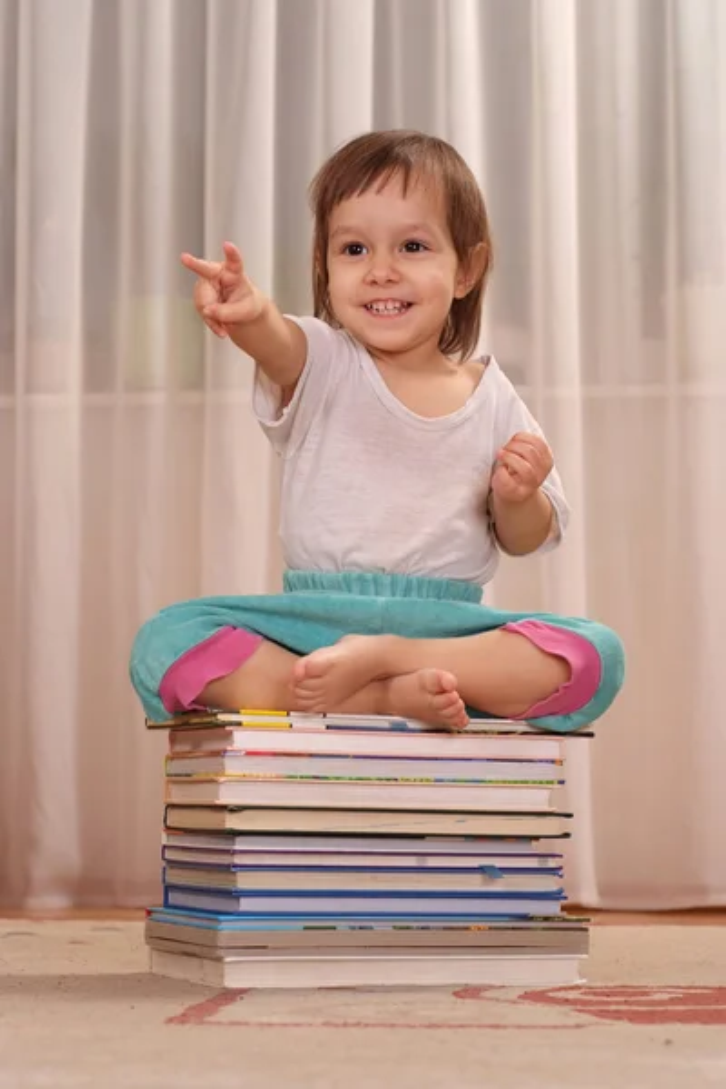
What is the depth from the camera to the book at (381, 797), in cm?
212.6
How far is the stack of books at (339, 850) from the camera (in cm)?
212.4
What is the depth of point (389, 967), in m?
2.110
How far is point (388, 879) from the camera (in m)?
2.126
